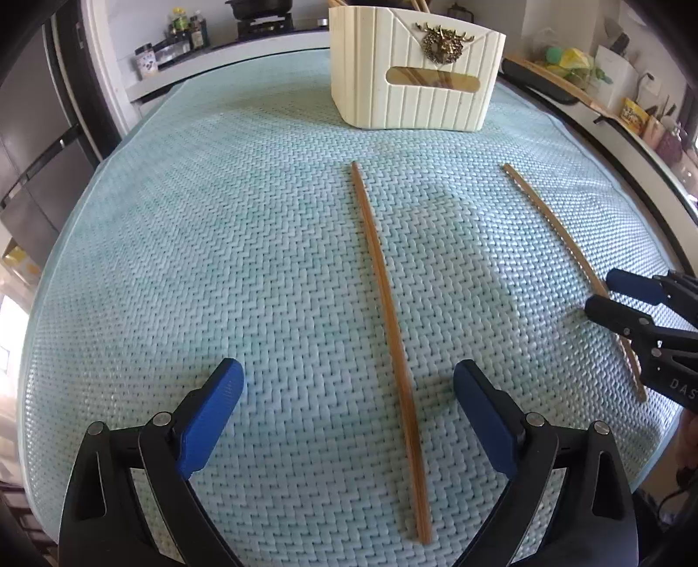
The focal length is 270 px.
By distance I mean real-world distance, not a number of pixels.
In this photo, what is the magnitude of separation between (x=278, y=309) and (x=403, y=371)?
0.217ft

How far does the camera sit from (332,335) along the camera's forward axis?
0.403ft

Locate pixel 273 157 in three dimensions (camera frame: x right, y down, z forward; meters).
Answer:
(-0.062, -0.111, 0.202)

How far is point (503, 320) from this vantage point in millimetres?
124

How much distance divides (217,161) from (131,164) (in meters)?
0.155

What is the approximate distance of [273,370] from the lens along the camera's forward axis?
114mm

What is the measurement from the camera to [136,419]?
0.096m

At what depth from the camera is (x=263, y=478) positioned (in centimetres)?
8.8

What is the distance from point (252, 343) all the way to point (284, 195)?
0.343 feet

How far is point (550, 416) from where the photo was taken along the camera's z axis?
9.6 centimetres

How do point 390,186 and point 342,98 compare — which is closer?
point 390,186

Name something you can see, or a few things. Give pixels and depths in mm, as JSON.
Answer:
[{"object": "light-blue woven mat", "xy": [217, 244], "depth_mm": 153}, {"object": "cream ribbed utensil holder", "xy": [415, 73], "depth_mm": 177}]

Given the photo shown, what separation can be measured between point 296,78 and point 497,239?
1.346 feet

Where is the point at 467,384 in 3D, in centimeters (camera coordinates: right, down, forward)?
(4.7, 3.7, 9.3)

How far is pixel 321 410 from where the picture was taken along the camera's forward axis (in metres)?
0.105

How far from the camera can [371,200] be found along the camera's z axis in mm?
169

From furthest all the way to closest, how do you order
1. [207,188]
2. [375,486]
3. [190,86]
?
[190,86] → [207,188] → [375,486]

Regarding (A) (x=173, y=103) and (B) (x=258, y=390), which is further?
(A) (x=173, y=103)
